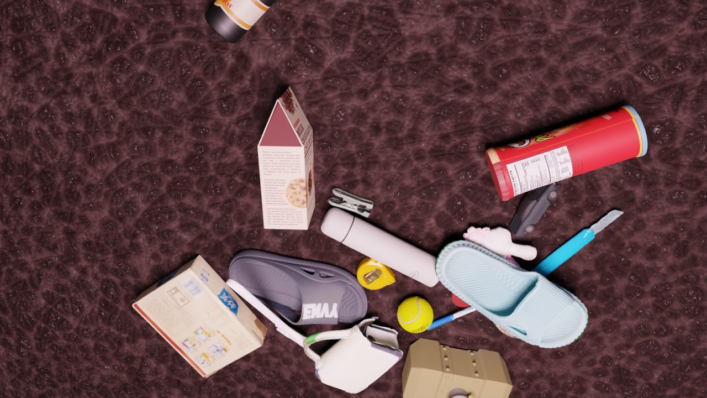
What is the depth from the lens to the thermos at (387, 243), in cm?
88.1
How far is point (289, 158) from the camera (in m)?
0.769
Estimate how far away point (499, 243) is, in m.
0.859
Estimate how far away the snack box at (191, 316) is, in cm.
97.0
